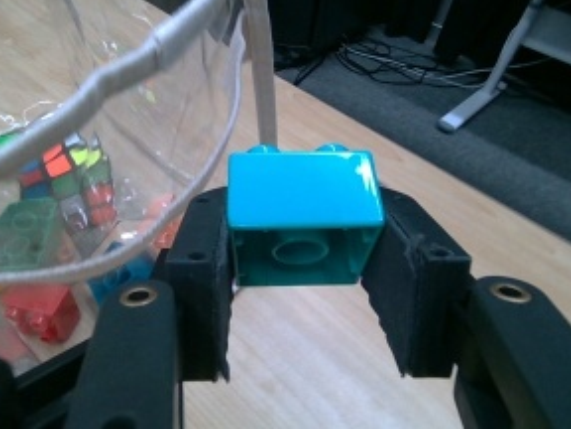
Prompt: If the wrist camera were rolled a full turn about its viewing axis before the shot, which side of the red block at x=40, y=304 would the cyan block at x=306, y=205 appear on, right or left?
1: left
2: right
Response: 2

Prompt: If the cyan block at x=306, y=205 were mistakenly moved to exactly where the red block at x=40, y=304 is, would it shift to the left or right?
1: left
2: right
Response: 1

